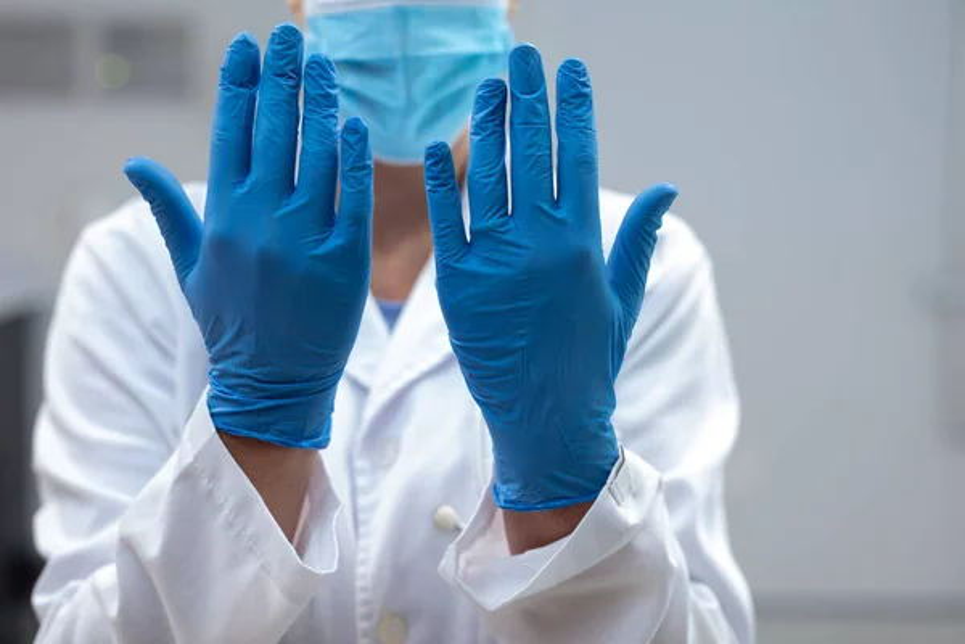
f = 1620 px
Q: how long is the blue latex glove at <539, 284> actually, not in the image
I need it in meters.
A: Approximately 0.235 m.
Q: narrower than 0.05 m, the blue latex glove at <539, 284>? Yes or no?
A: No.
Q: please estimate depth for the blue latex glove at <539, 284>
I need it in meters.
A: Approximately 0.815 m.
